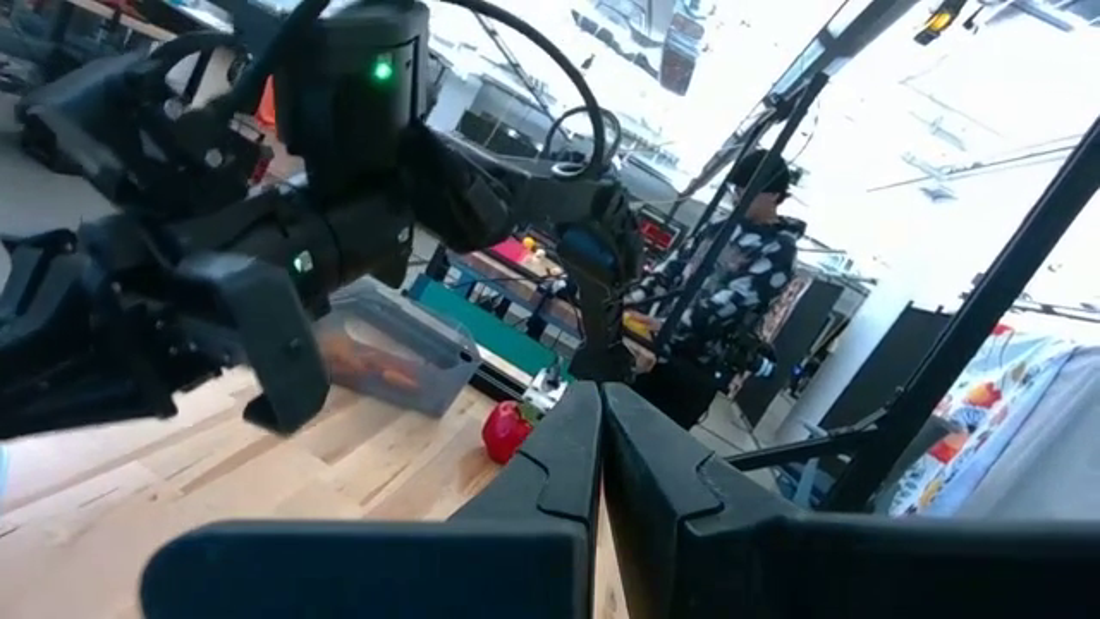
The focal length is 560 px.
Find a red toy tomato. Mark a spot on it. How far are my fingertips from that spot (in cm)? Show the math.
Where the fingertips would meet: pixel (605, 411), depth ≈ 11.0 cm
Red toy tomato: pixel (509, 423), depth ≈ 62.5 cm
Ahead = object depth - fingertip depth = 62.5 - 11.0 = 51.5 cm
Right of the fingertips ≈ -5.9 cm
Down from the fingertips ≈ 10.4 cm
Distance = sqrt(ahead^2 + right^2 + down^2) = sqrt(51.5^2 + (-5.9)^2 + 10.4^2) = 52.9 cm
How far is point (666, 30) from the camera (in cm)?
461.0
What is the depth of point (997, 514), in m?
2.504
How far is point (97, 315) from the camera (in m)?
0.174
